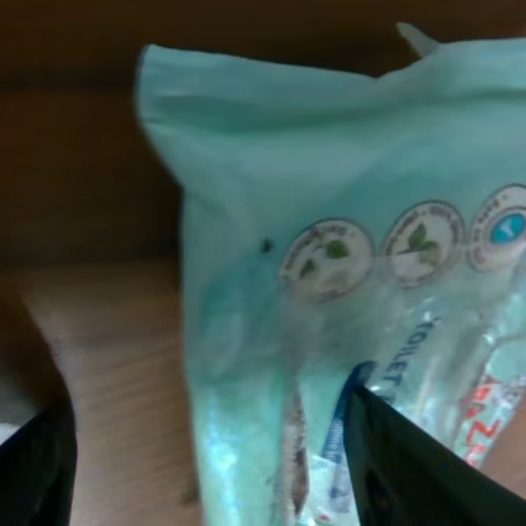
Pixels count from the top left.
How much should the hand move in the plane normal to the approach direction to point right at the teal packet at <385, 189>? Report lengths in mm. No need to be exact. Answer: You'd move 38 mm to the right and 45 mm up.
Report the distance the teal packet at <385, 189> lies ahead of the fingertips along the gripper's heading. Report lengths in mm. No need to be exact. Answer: It's 21 mm.
